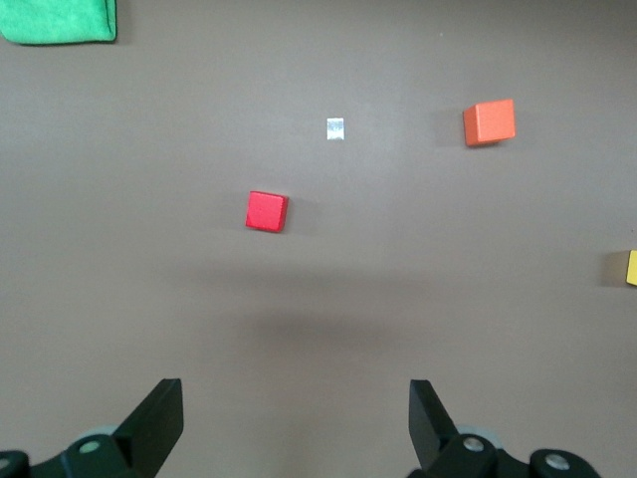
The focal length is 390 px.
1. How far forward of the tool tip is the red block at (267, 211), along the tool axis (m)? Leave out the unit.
0.37
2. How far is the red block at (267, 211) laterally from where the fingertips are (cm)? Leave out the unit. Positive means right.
-6
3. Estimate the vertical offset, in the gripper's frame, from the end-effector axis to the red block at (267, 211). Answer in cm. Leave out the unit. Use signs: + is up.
7
